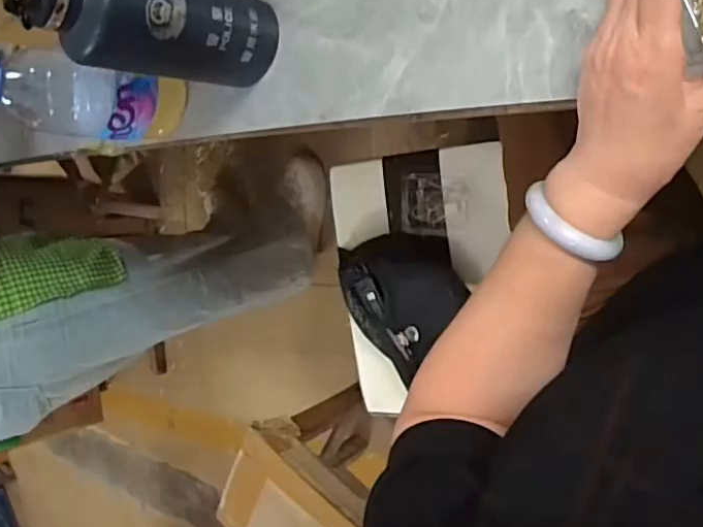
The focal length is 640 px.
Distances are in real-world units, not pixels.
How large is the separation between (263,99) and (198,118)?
70mm

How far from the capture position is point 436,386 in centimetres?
38.3

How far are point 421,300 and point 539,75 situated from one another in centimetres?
34.3

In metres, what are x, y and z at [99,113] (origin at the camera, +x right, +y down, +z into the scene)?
(-0.225, -0.113, 0.506)

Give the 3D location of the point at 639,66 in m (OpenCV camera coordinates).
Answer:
(0.138, -0.097, 0.275)

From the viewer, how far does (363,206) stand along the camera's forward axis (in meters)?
0.779

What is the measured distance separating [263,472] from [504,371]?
0.688 m

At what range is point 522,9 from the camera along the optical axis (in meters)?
0.357

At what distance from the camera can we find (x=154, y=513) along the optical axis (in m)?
1.849

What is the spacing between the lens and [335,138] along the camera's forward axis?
129.1 cm

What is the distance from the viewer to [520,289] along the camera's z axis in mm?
344

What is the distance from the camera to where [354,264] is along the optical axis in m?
0.742

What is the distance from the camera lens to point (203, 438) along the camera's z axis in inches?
67.79

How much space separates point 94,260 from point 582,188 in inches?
28.89

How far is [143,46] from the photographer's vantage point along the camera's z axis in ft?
1.236

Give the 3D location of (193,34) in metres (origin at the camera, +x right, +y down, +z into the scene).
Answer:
(-0.115, -0.142, 0.399)
